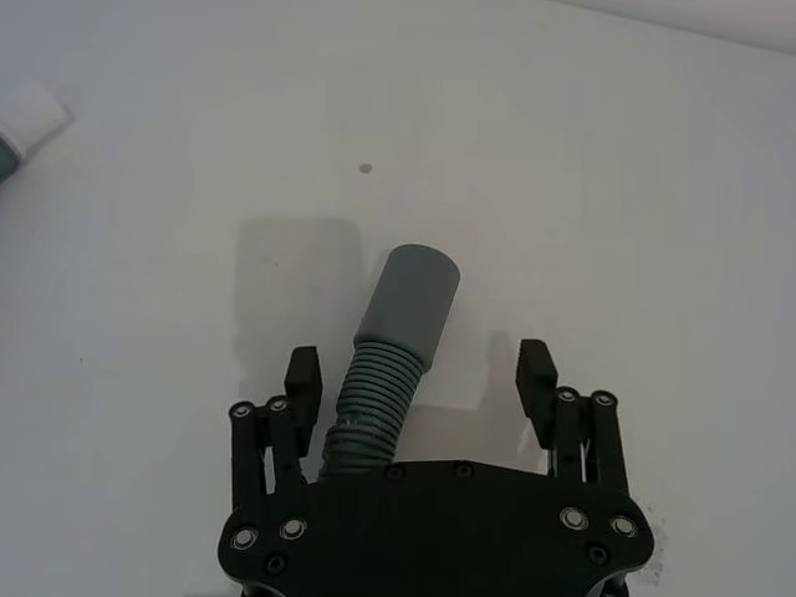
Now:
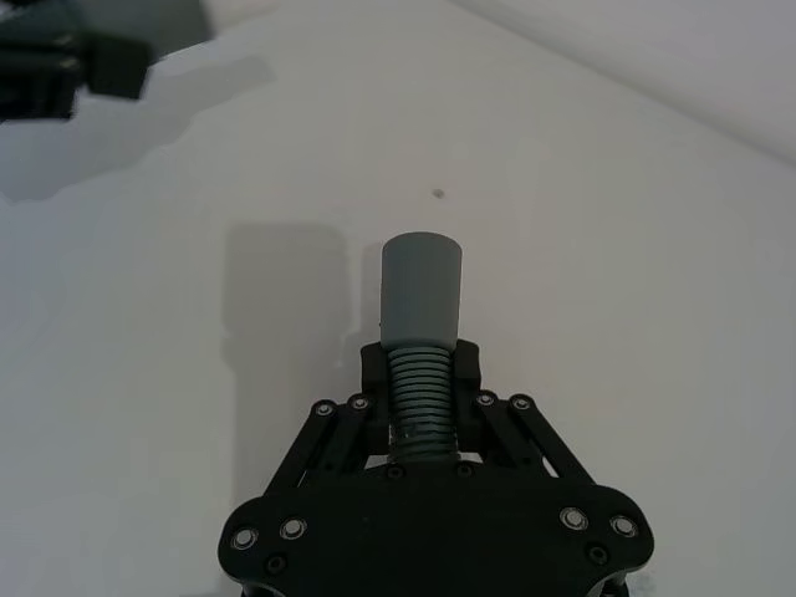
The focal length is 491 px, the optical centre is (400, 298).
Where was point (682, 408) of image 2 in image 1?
[661, 339]
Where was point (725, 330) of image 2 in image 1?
[694, 243]
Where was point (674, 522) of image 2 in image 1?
[672, 464]
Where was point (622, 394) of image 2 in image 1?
[594, 340]
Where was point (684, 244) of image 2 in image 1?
[635, 160]
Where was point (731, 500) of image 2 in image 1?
[729, 425]
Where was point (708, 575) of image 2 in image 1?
[716, 511]
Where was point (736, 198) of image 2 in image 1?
[683, 97]
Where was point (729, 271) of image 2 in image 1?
[688, 178]
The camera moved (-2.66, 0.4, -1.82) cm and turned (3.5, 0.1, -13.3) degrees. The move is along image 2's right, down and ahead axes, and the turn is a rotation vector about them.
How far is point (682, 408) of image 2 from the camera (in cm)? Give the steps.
In image 1: (661, 339)
Lens distortion: small
With the camera's turn undone = (661, 339) rotated by (-3.5, -0.1, 13.3) degrees = (643, 429)
Shift in x = 643 - 682 = -39 px
Pixels from centre = 643 - 400 = 243 px
Depth = (focal length * move right - pixels from centre * move ahead) / shift = (491 * (-2.66) - 243 * (-1.82)) / (-39) = (-1306.06 - (-442.26)) / (-39) = -863.8 / (-39) = 22.1 cm
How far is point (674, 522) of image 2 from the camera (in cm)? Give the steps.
In image 1: (672, 464)
Lens distortion: small
With the camera's turn undone = (672, 464) rotated by (-3.5, -0.1, 13.3) degrees = (628, 558)
Shift in x = 628 - 674 = -46 px
Pixels from centre = 628 - 400 = 228 px
Depth = (focal length * move right - pixels from centre * move ahead) / shift = (491 * (-2.66) - 228 * (-1.82)) / (-46) = (-1306.06 - (-414.96)) / (-46) = -891.1 / (-46) = 19.4 cm
